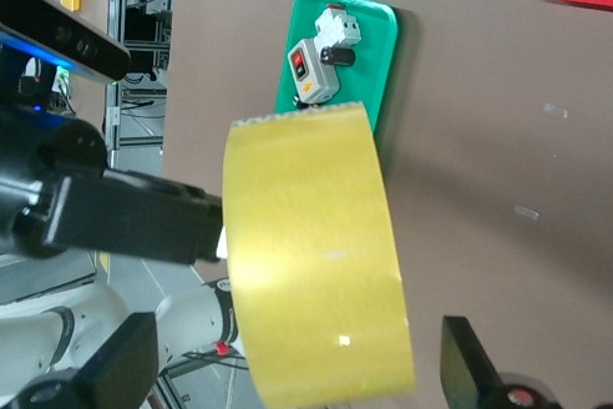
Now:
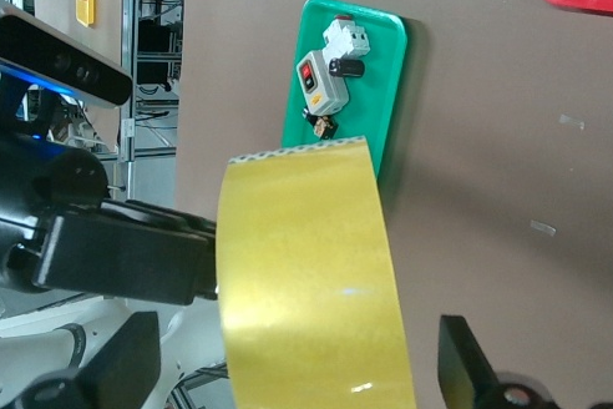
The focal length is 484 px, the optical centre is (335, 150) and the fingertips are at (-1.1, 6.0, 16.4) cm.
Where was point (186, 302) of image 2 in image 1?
[188, 262]
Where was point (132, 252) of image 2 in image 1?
[137, 215]
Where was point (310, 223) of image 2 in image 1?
[312, 178]
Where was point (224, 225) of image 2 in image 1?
[230, 180]
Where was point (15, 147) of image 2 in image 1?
[17, 117]
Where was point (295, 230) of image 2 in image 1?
[298, 183]
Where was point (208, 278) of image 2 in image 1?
[208, 241]
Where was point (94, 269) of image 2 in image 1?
[100, 230]
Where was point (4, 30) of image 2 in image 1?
[8, 0]
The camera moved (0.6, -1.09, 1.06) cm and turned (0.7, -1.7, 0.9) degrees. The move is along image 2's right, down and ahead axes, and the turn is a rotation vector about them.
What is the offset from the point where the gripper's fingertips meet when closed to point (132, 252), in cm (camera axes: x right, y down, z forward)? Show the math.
Same point in image 1: (137, 215)
Lens distortion: small
Corrected for the turn = (137, 215) rotated by (-0.7, 1.7, -0.9) degrees = (154, 223)
Shift in y = 223 - 252 = -29 px
Pixels from centre = 223 - 150 = 73 px
Depth = (focal length * move down - pixels from centre * move ahead) / shift = (484 * (-1.09) - 73 * 1.06) / (-29) = (-527.56 - 77.38) / (-29) = -604.94 / (-29) = 20.9 cm
Right of the camera = (x - centre x) * depth / focal length = (132 - 335) * 20.9 / 484 = -8.8 cm
Down from the camera = (y - centre y) * depth / focal length = (252 - 150) * 20.9 / 484 = 4.4 cm
Offset = (right, down, depth) - fingertips = (-8.8, 4.4, 20.9) - (-1.1, 6.0, 16.4) = (-7.7, -1.6, 4.5) cm
Would closing now pinch that exact spot? no
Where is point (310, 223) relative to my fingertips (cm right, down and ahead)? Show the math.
Same point in image 1: (312, 178)
Lens distortion: small
Corrected for the turn = (312, 178) rotated by (-0.7, 1.7, -0.9) degrees = (327, 184)
Shift in y = 184 - 223 = -39 px
Pixels from centre = 184 - 150 = 34 px
Depth = (focal length * move down - pixels from centre * move ahead) / shift = (484 * (-1.09) - 34 * 1.06) / (-39) = (-527.56 - 36.04) / (-39) = -563.6 / (-39) = 14.5 cm
Right of the camera = (x - centre x) * depth / focal length = (310 - 335) * 14.5 / 484 = -0.7 cm
Down from the camera = (y - centre y) * depth / focal length = (223 - 150) * 14.5 / 484 = 2.2 cm
Offset = (right, down, depth) - fingertips = (-0.7, 2.2, 14.5) - (-1.1, 6.0, 16.4) = (0.4, -3.8, -1.9) cm
Would closing now pinch that exact spot? no
